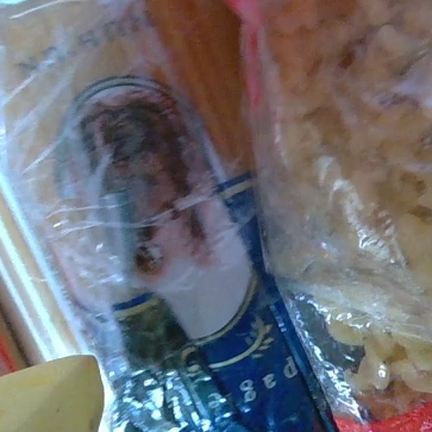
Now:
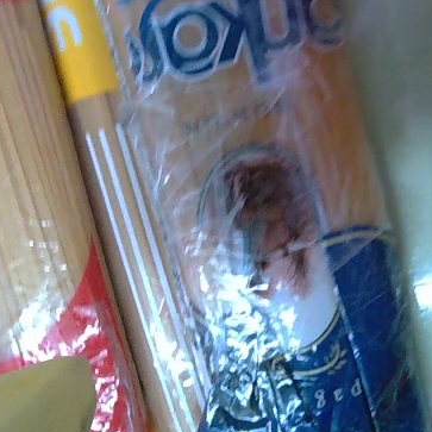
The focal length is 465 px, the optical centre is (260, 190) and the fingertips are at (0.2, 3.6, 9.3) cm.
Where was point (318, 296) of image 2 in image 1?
[224, 263]
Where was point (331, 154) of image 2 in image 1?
[214, 78]
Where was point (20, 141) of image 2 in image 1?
out of view
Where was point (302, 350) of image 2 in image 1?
[217, 334]
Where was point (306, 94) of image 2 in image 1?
[169, 3]
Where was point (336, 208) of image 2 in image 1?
[231, 148]
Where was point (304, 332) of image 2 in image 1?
[215, 311]
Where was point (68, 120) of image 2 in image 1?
out of view
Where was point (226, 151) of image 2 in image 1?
[78, 91]
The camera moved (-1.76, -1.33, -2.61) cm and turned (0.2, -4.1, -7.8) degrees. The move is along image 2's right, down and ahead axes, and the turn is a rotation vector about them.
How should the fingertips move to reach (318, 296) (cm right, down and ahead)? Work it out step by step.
Same point in image 1: (224, 263)
Lens distortion: small
With the camera's turn undone = (224, 263) rotated by (-0.2, 4.1, 7.8) degrees = (248, 261)
Disparity in x = 248 − 318 = -70 px
Pixels from centre = 248 − 260 = -12 px
Depth = (focal length × move right − pixels from centre × move ahead) ÷ disparity = (465 × (-1.76) − (-12) × (-2.61)) ÷ (-70) = (-818.4 − 31.32) ÷ (-70) = -849.72 ÷ (-70) = 12.1 cm
Right of the camera = (x − centre x) × depth ÷ focal length = (318 − 260) × 12.1 ÷ 465 = 1.5 cm
Down from the camera = (y − centre y) × depth ÷ focal length = (296 − 190) × 12.1 ÷ 465 = 2.8 cm
Offset = (right, down, depth) − fingertips = (1.5, 2.8, 12.1) − (0.2, 3.6, 9.3) = (1.3, -0.8, 2.8) cm
If I closed now, would that point be between the fingertips? no
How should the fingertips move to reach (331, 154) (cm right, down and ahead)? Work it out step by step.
Same point in image 1: (214, 78)
Lens distortion: small
With the camera's turn undone = (214, 78) rotated by (-0.2, 4.1, 7.8) degrees = (263, 77)
Disparity in y = 77 − 154 = -77 px
Pixels from centre = 77 − 190 = -113 px
Depth = (focal length × move down − pixels from centre × move ahead) ÷ disparity = (465 × (-1.33) − (-113) × (-2.61)) ÷ (-77) = (-618.45 − 294.93) ÷ (-77) = -913.38 ÷ (-77) = 11.9 cm
Right of the camera = (x − centre x) × depth ÷ focal length = (331 − 260) × 11.9 ÷ 465 = 1.8 cm
Down from the camera = (y − centre y) × depth ÷ focal length = (154 − 190) × 11.9 ÷ 465 = -0.9 cm
Offset = (right, down, depth) − fingertips = (1.8, -0.9, 11.9) − (0.2, 3.6, 9.3) = (1.6, -4.5, 2.6) cm
If I closed now, would that point be between the fingertips? no
